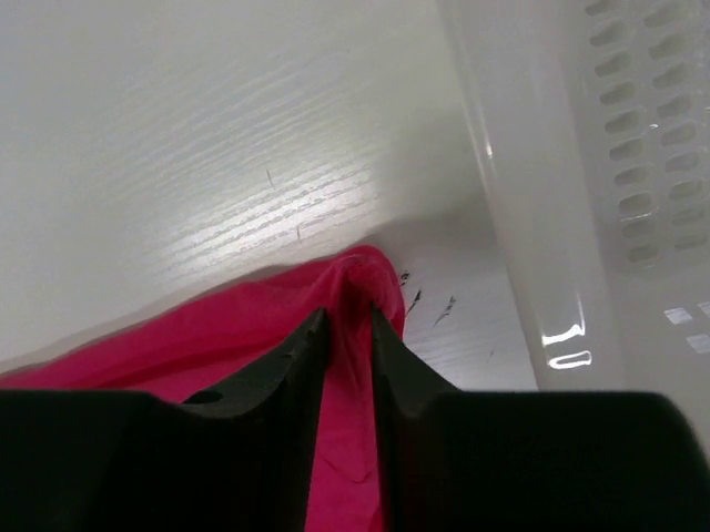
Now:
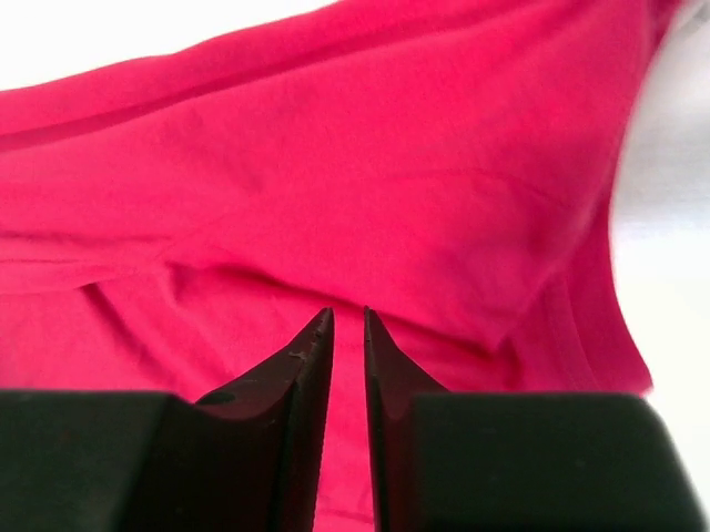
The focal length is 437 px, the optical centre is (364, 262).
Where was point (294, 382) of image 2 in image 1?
on the gripper
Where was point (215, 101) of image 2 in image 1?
hidden
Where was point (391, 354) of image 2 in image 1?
on the gripper
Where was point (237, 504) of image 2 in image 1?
on the gripper
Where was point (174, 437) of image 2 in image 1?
on the gripper
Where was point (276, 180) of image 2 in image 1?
hidden
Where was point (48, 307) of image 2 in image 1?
out of view
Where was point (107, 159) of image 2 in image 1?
out of view
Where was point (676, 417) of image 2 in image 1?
out of view
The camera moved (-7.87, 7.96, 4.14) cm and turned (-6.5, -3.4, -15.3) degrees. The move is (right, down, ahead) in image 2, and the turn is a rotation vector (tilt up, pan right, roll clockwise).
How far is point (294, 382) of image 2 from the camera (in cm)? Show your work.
Match in image 1: it moves with the camera, so can't triangulate
Depth by eye ≈ 8.5 cm
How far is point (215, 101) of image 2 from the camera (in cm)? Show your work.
Match in image 1: hidden, so can't triangulate
Depth by eye ≈ 18.1 cm
